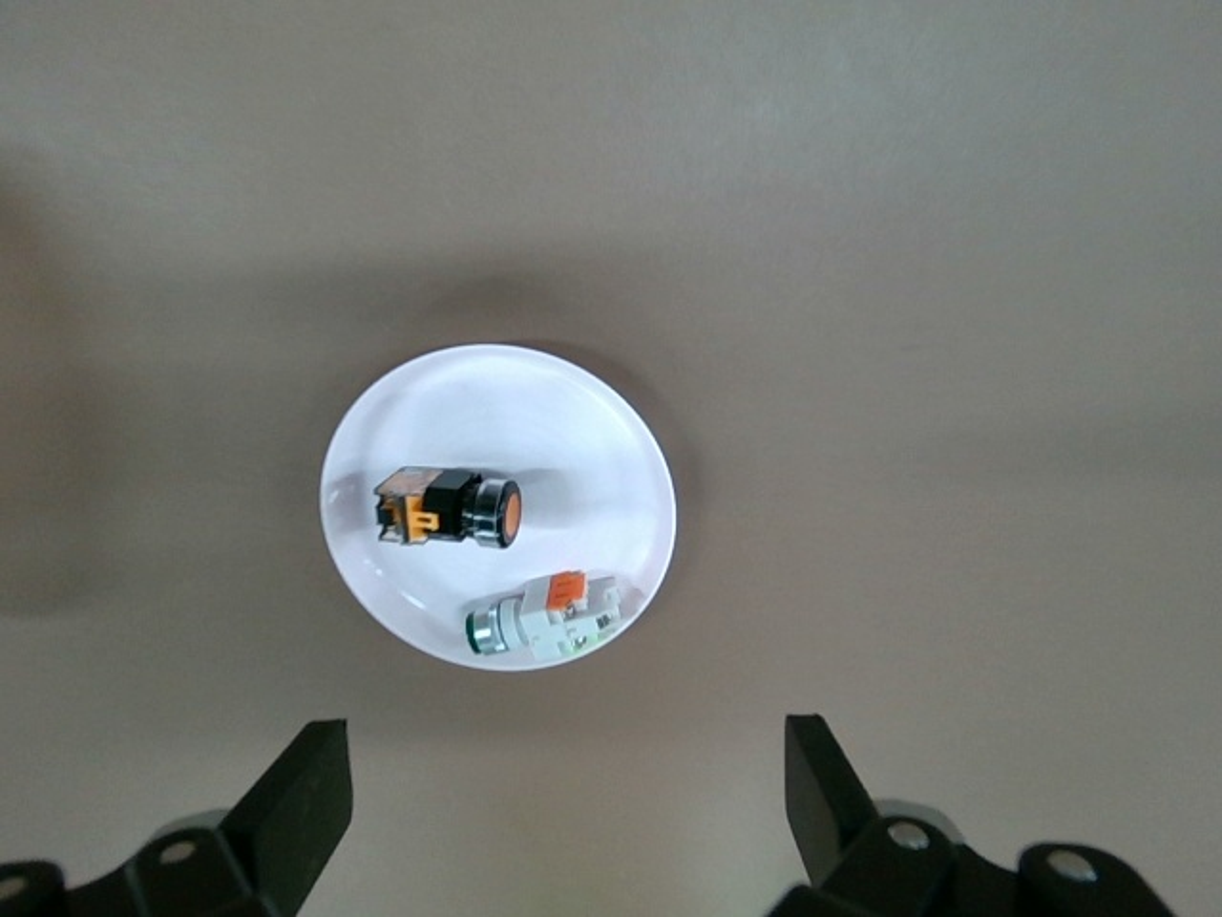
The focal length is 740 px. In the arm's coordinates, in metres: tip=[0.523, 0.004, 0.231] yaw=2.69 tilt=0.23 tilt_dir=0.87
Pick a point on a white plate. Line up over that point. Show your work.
White plate: at (516, 411)
Where the gripper would land: (613, 431)
Gap right in the image ≈ -0.050 m
Gap up in the image ≈ 0.010 m
Image right, in the arm's axes = (cos(yaw), sin(yaw)) = (cos(2.69), sin(2.69)) = (-0.900, 0.436)
Image up, in the arm's axes = (-sin(yaw), cos(yaw)) = (-0.436, -0.900)
Move = gap right × image right + gap up × image up = -0.050 × (-0.900, 0.436) + 0.010 × (-0.436, -0.900) = (0.041, -0.031) m
Goal = tip + move = (0.523, 0.004) + (0.041, -0.031) = (0.564, -0.027) m
Length of the move = √(0.041² + (-0.031)²) = 0.051 m
Lined up before moving (within 0.02 m)? 0.051 ≥ 0.02, so no
